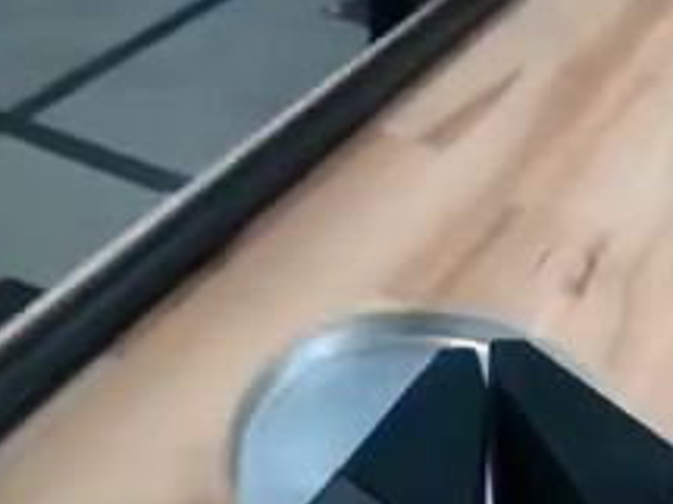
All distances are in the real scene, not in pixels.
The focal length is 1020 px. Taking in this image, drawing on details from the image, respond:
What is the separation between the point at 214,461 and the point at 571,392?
0.283 m

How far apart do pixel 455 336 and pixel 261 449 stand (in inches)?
1.78

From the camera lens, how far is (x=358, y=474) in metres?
0.075

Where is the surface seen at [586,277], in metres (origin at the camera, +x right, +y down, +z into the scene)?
(0.109, 0.011, 0.437)

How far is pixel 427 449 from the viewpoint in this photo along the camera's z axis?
0.079 m

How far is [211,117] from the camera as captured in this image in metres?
2.263

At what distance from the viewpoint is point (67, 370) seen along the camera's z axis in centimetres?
39.3

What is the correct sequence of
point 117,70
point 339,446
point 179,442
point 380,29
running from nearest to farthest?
point 339,446, point 179,442, point 380,29, point 117,70

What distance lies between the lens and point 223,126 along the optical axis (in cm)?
222.4

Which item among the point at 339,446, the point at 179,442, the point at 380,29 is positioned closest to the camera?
the point at 339,446

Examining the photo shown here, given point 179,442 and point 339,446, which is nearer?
point 339,446

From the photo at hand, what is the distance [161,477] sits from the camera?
355 millimetres

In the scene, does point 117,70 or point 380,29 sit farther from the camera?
point 117,70

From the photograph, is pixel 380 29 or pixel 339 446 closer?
pixel 339 446

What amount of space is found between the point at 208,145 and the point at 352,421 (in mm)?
2013

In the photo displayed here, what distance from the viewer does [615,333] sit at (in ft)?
1.341

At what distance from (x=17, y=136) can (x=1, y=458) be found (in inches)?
77.08

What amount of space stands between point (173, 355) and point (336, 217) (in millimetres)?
112

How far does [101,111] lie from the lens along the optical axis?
7.527ft

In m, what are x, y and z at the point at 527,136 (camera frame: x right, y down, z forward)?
(0.102, -0.062, 0.531)

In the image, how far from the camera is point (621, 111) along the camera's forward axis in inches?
21.70

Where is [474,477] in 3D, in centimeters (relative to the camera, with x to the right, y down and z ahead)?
(1.0, 1.6, 7.4)

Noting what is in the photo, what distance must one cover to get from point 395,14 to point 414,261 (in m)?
0.302
